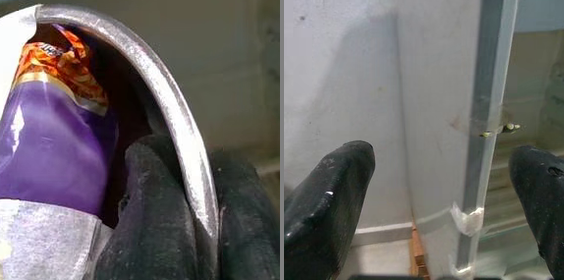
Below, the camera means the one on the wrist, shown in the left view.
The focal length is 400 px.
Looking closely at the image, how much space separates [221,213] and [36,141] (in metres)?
0.059

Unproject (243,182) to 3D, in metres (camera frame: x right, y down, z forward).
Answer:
(0.020, 0.008, 0.077)

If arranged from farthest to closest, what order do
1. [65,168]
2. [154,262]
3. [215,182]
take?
[65,168], [215,182], [154,262]

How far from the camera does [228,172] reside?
0.082 metres

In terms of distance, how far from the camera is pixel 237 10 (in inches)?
20.32

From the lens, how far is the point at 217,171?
84mm

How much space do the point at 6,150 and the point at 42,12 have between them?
0.049 meters

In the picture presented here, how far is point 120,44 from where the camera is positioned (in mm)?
112

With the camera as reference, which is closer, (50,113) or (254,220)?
(254,220)

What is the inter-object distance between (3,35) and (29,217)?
2.42 inches

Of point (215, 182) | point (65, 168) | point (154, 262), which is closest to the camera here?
point (154, 262)

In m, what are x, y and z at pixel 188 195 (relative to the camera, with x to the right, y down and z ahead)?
(0.009, 0.011, 0.075)

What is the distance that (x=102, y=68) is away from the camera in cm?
12.8

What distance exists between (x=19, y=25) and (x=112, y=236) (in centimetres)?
8.3

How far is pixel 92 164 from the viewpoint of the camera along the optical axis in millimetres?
114

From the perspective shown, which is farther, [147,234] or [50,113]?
[50,113]

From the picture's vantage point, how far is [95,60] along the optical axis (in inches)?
4.98

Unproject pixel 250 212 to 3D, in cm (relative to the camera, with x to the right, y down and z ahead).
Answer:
(1.9, 1.3, 6.8)

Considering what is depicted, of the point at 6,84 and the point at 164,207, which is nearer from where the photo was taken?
the point at 164,207

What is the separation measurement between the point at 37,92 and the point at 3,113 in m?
0.011

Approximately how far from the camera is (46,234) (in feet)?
0.337

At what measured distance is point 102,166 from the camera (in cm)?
11.6
